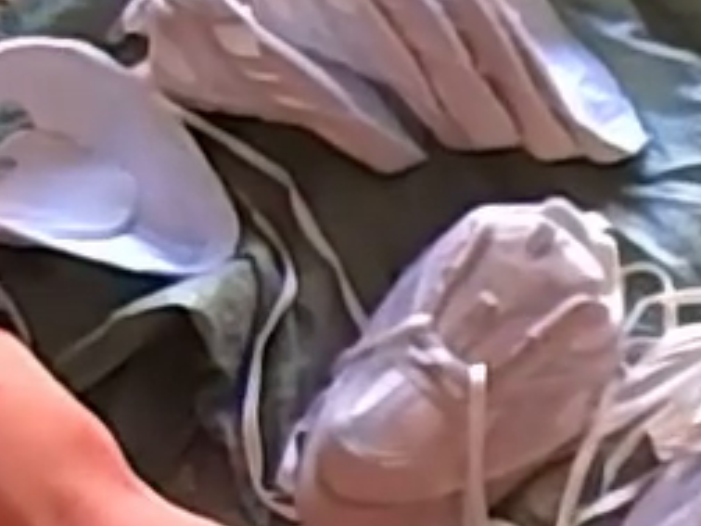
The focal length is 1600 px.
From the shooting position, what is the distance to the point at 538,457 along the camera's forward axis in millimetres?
994

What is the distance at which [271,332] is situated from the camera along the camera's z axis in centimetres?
101.3

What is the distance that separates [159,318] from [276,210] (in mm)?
151

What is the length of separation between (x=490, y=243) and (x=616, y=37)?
0.858 ft

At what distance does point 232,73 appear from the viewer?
3.449ft

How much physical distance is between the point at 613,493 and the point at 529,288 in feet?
0.48

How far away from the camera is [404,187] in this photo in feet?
3.63

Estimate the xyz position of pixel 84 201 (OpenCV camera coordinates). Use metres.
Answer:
(-0.177, -0.041, 1.066)

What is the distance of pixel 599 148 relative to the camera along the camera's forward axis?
1099mm

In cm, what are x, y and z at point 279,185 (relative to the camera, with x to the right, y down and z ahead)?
(-4.8, -5.4, 109.3)

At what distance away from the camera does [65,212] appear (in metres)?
1.06

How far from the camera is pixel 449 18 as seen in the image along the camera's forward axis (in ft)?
3.46

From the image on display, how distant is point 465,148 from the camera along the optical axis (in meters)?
1.11

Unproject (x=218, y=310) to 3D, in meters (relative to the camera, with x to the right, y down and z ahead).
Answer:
(-0.081, 0.029, 0.980)

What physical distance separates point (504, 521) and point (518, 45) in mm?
318

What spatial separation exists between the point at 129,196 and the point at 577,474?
34.5 centimetres

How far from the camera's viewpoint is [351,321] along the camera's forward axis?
1.05 m

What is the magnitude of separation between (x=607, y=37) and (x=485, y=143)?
0.14 metres
